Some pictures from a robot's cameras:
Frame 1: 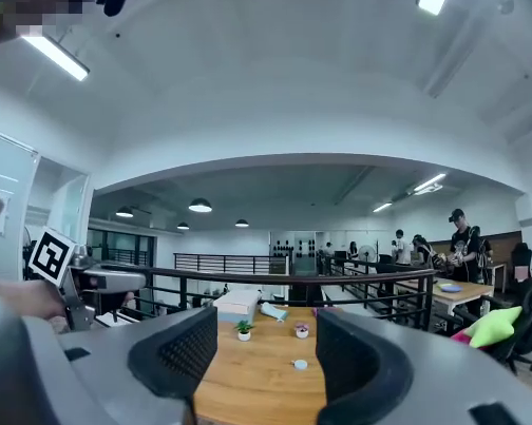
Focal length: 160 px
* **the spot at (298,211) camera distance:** 6.5m
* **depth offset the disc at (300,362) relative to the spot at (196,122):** -1.3m
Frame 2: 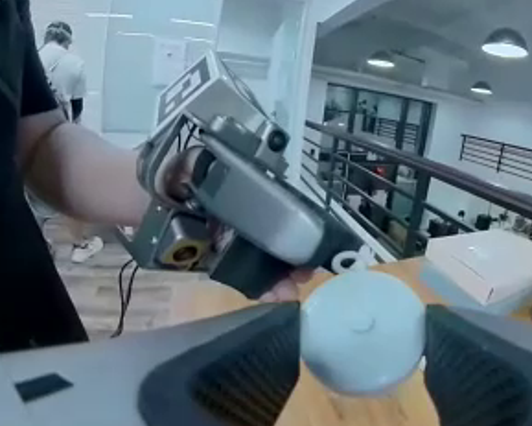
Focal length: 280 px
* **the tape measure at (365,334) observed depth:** 0.1m
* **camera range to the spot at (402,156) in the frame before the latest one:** 1.3m
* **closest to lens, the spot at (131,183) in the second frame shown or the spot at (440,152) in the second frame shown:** the spot at (131,183) in the second frame shown
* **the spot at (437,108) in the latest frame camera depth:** 5.6m
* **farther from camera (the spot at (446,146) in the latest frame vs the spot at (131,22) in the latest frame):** the spot at (446,146) in the latest frame
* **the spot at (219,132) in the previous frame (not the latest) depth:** 1.7m
